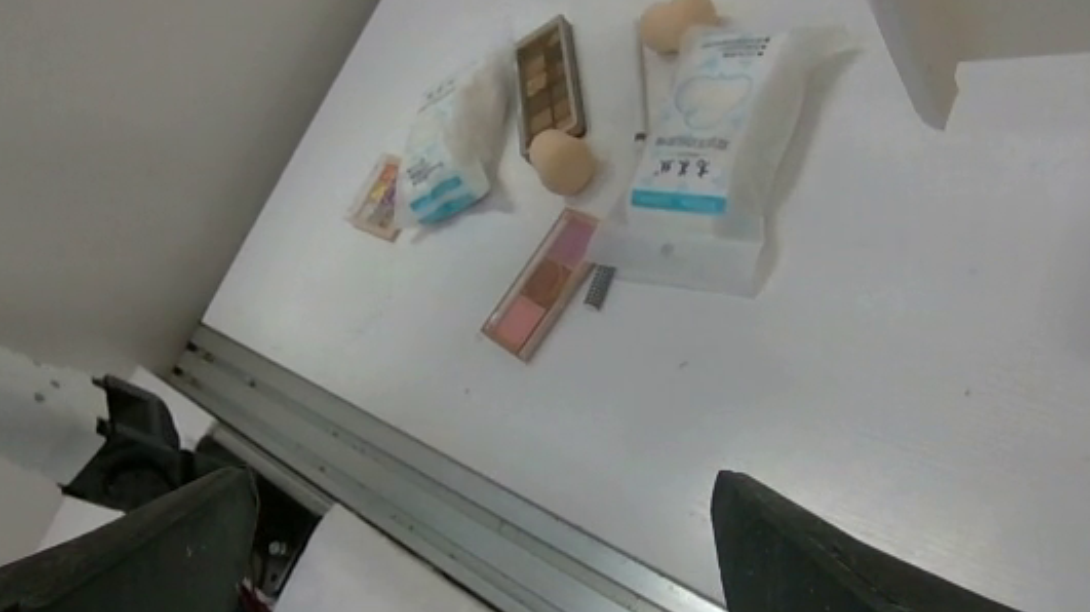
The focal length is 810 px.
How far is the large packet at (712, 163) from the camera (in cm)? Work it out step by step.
Actual size ≈ 15.2 cm
Edge pixels: (668, 284), (760, 36)
Size in pixels = √((760 − 668)² + (284 − 36)²) = 265 px
Distance from the camera = focal length × actual size / size in pixels = 810 × 15.2 / 265 = 46.5 cm
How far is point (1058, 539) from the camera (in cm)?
32.1
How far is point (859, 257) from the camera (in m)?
0.419
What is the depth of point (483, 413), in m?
0.540
